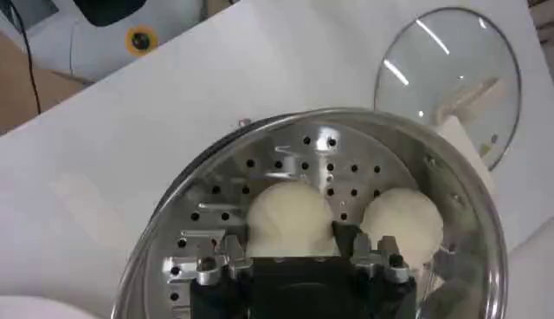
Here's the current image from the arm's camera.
Measured from the camera, the spot at pixel x=77, y=170 is 34 cm away.
The spot at pixel x=497, y=148 and the spot at pixel x=331, y=68 are 32 cm apart.
The camera is separated from the spot at pixel x=497, y=148 by 47 cm.
Of the spot at pixel x=317, y=112 and the spot at pixel x=331, y=68, the one in front from the camera's view is the spot at pixel x=317, y=112.
Of the spot at pixel x=91, y=296 and the spot at pixel x=409, y=95, the shallower in depth is the spot at pixel x=91, y=296.
